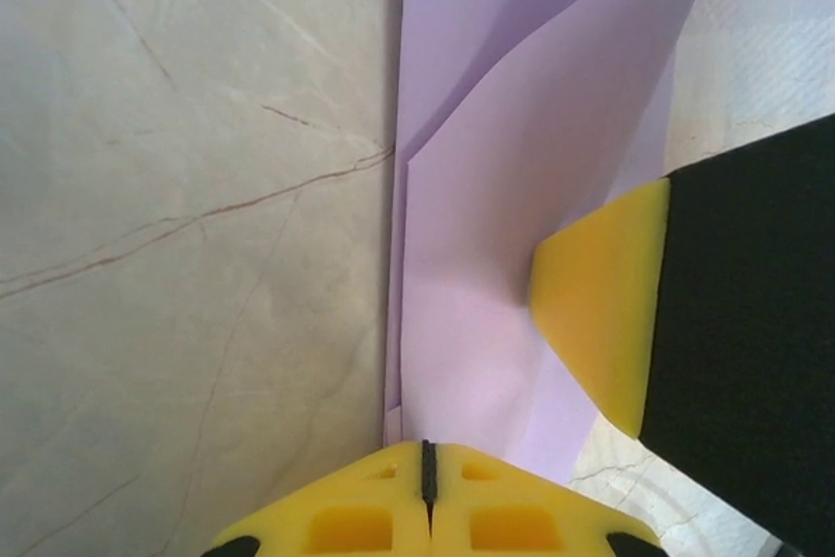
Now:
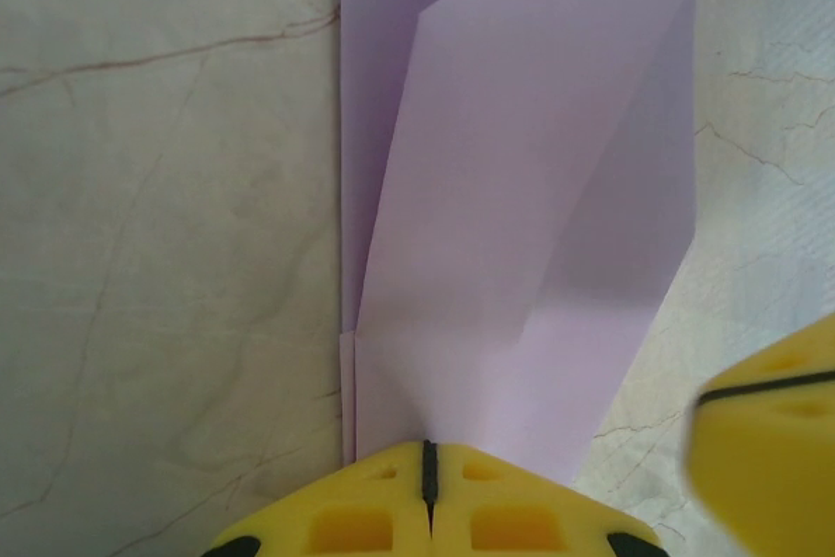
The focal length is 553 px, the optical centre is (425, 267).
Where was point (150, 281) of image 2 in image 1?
[250, 372]
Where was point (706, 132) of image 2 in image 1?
hidden
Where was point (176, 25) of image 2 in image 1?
[279, 172]
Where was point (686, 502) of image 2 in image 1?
[665, 532]
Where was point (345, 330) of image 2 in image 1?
[390, 399]
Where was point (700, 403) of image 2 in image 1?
moved
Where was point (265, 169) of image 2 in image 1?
[337, 275]
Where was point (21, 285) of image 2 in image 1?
[160, 382]
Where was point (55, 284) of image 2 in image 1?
[183, 379]
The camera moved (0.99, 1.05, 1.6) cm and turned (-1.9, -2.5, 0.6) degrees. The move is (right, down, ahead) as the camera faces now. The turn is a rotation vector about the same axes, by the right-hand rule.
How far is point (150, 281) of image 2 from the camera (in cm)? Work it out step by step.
Match in image 1: (250, 372)
Lens distortion: small
Corrected for the turn = (250, 372) rotated by (1.9, 2.5, -0.6) degrees = (278, 354)
Disparity in x = 278 − 150 = 128 px
Pixels from centre = 278 − 425 = -147 px
Depth = (focal length × move right − pixels from centre × move ahead) / disparity = (553 × 0.99 − (-147) × 1.6) / 128 = (547.47 − (-235.2)) / 128 = 782.67 / 128 = 6.1 cm
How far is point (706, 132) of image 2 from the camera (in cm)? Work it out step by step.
Match in image 1: hidden, so can't triangulate
Depth by eye ≈ 14.2 cm
